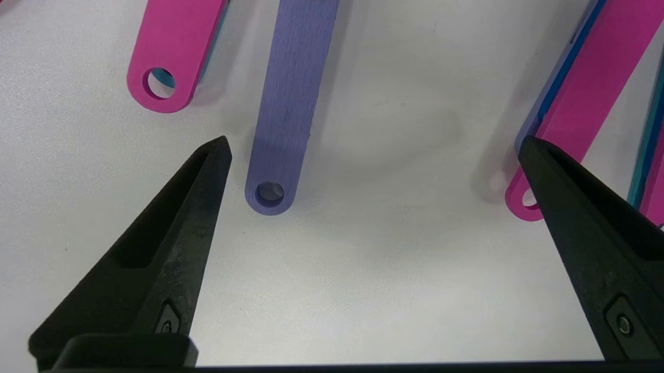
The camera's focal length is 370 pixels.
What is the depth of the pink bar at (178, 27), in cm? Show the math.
Actual size ≈ 2.1 cm
Edge pixels: (144, 15), (213, 40)
Size in the image = sqrt((213 - 144)^2 + (40 - 15)^2) = 73 px
Depth = focal length * actual size / size in the image = 370 * 2.1 / 73 = 10.6 cm
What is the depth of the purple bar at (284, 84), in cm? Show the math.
Actual size ≈ 1.8 cm
Edge pixels: (264, 80), (319, 91)
Size in the image = sqrt((319 - 264)^2 + (91 - 80)^2) = 56 px
Depth = focal length * actual size / size in the image = 370 * 1.8 / 56 = 11.9 cm
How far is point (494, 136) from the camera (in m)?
0.142
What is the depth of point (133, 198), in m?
0.135
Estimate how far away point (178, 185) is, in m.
0.093
